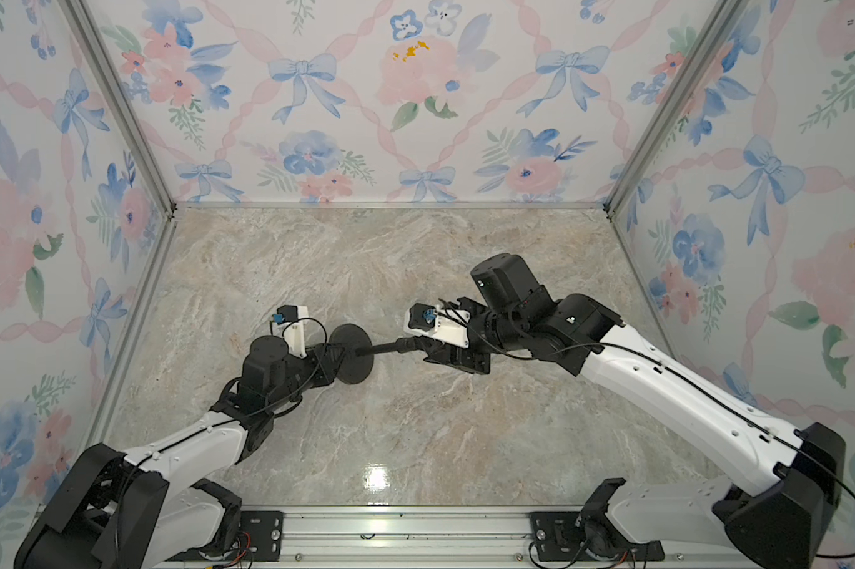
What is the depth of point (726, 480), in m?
0.514
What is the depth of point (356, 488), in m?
0.809
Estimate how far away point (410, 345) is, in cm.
76.1
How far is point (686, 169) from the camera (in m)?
1.000
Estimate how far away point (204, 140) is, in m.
1.114
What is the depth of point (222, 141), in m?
1.115
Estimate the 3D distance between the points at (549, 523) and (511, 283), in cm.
46.9
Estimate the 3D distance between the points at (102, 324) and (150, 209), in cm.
34.6
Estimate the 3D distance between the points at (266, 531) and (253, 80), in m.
0.858
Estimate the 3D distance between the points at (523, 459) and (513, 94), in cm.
74.4
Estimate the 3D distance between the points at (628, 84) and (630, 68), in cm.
3.7
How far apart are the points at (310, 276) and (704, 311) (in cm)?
82.9
